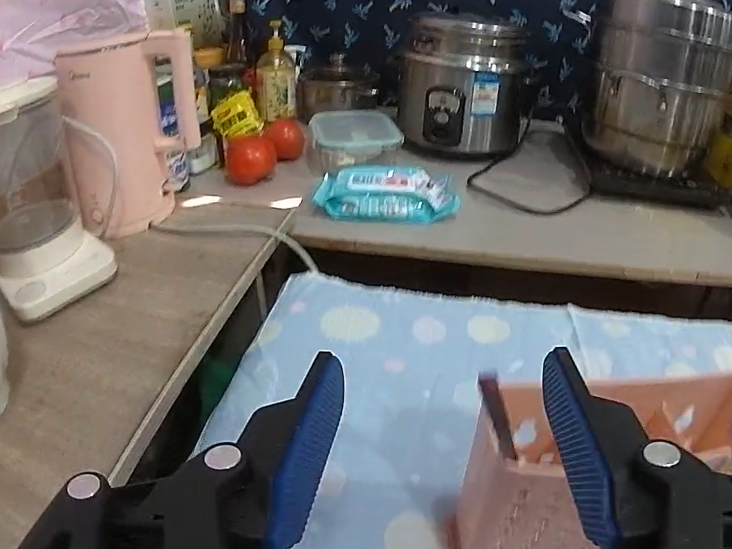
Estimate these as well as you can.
So how far away from us is the wooden side counter at [116, 369] in this picture?
a: 35.6 cm
b: 54.9 cm
a: 35.6 cm

Distance from camera: which is greater, the rice cooker at [464, 86] or the blender at [35, 223]?
a: the blender
b: the rice cooker
b: the rice cooker

Tell me the distance between the pink slotted caddy at [521, 522] and the blender at [35, 223].
a: 52.8 cm
b: 89.6 cm
c: 152.0 cm
d: 31.2 cm
a: 52.8 cm

the rice cooker at [464, 86] how wide
a: 22.7 cm
b: 13.7 cm
a: 22.7 cm

hey which is further back, the steamer pot at [666, 78] or the pink kettle at [133, 134]
a: the steamer pot
b: the pink kettle
a: the steamer pot

